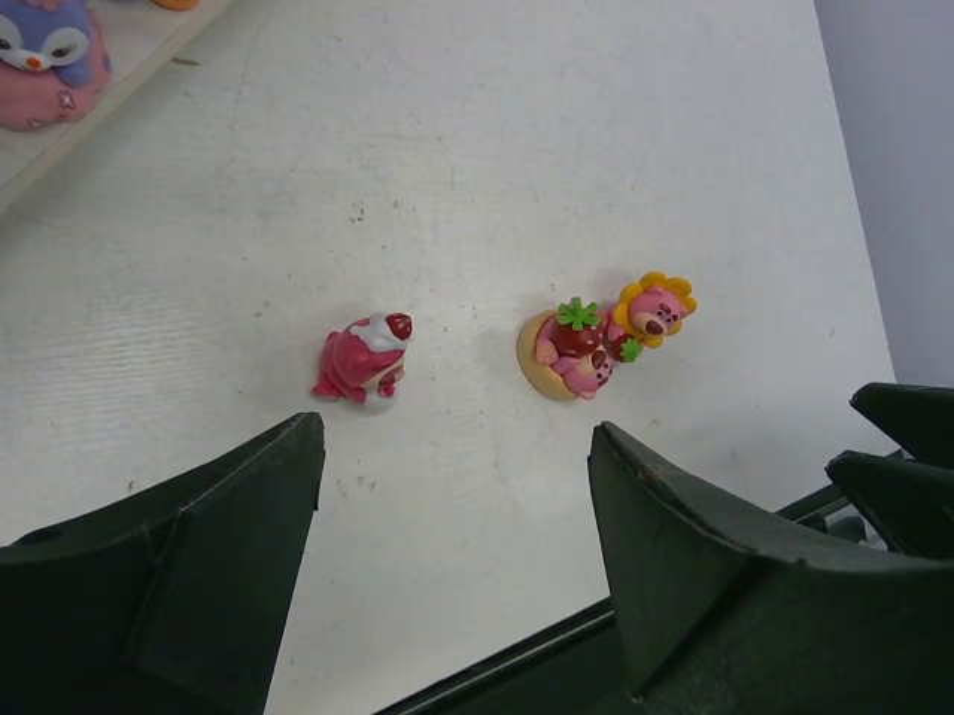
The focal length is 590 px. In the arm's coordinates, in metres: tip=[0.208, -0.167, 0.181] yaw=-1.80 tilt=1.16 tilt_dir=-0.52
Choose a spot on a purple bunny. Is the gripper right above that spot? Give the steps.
Purple bunny: at (45, 33)
Spot straight below the gripper: (278, 450)
Gap right in the picture ≈ -0.103 m
Gap up in the picture ≈ 0.111 m
Picture right, in the arm's axes = (cos(yaw), sin(yaw)) = (cos(-1.80), sin(-1.80)) = (-0.227, -0.974)
Picture up, in the arm's axes = (-sin(yaw), cos(yaw)) = (0.974, -0.227)
Move = gap right × picture right + gap up × picture up = -0.103 × (-0.227, -0.974) + 0.111 × (0.974, -0.227) = (0.131, 0.075) m
Target = tip + move = (0.208, -0.167) + (0.131, 0.075) = (0.339, -0.092) m
Distance to move = √(0.131² + 0.075²) = 0.151 m
Lined up (within 0.02 m)? 0.151 ≥ 0.02, so no
